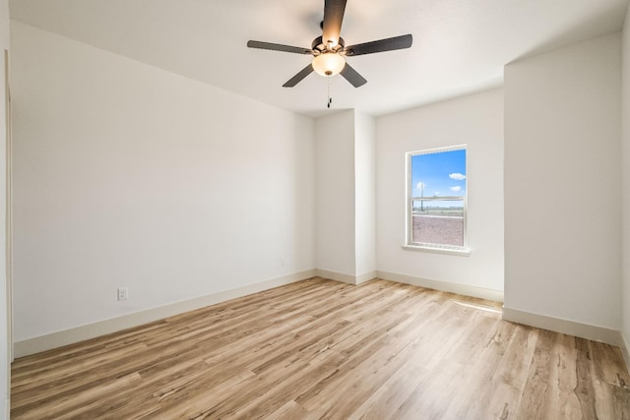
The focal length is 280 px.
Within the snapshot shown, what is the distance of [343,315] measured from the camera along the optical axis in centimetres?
335

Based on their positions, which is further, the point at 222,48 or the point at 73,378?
the point at 222,48

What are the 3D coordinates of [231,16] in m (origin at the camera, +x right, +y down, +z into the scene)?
(-0.69, -1.61, 2.35)

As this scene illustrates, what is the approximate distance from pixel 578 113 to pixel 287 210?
3736 mm

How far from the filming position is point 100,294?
284 cm

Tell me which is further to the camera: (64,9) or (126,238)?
(126,238)

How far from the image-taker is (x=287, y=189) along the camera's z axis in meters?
4.76

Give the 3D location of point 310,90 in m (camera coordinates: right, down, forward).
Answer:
(-0.06, -1.62, 3.82)

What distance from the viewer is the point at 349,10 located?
2266 millimetres

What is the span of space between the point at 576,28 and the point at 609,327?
2731 mm

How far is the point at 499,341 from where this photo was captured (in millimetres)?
2680

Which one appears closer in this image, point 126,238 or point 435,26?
point 435,26

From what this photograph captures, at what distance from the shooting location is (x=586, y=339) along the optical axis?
2.69 m

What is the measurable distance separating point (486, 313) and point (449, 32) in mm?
3066

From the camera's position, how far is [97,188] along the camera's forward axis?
2834 mm

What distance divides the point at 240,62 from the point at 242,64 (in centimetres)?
4

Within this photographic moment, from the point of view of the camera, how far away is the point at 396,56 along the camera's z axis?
2.95 metres

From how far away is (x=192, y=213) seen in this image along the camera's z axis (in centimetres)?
355

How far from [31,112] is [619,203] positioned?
17.5 feet

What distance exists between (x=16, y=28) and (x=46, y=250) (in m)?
1.93

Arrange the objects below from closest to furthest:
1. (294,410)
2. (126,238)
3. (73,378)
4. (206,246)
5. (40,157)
(294,410) → (73,378) → (40,157) → (126,238) → (206,246)

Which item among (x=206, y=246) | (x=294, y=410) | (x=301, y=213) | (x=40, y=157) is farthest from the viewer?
(x=301, y=213)

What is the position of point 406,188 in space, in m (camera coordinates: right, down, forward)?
(1.52, -0.36, 4.73)
